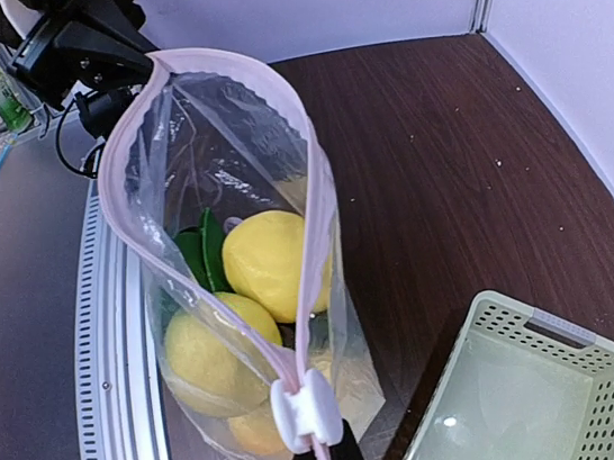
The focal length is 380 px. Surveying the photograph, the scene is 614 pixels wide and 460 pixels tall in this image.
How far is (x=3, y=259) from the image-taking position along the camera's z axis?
0.529m

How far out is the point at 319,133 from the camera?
585 mm

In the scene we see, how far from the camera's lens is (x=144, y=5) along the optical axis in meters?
0.586

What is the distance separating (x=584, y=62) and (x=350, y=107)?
16.57 inches

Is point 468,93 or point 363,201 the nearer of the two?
point 363,201

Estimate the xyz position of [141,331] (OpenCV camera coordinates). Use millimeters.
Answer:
(-212, 128, 444)

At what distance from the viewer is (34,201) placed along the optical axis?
23.12 inches

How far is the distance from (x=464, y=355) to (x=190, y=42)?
0.718m

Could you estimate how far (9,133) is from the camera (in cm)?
70.4

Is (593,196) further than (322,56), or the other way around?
(322,56)

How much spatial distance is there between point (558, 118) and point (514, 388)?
48.6 centimetres

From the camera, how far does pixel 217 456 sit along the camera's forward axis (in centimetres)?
36.1

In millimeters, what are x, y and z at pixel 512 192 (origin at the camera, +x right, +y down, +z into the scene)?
(295, -54, 494)

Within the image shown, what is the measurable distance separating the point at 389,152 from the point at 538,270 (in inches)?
10.70

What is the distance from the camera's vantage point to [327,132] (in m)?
0.585

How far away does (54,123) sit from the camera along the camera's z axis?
0.699m

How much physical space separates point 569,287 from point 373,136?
361mm

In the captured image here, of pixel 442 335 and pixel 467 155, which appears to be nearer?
pixel 442 335

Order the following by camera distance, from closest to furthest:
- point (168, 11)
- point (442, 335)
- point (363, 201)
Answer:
point (442, 335), point (363, 201), point (168, 11)

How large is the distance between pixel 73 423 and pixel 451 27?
1.024m

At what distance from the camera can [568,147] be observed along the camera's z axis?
528 mm

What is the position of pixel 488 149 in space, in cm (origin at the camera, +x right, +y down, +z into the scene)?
(28.1, -12.7, 53.9)

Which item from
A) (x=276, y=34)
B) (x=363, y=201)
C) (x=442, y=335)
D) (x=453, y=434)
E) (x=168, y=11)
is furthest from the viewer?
(x=276, y=34)
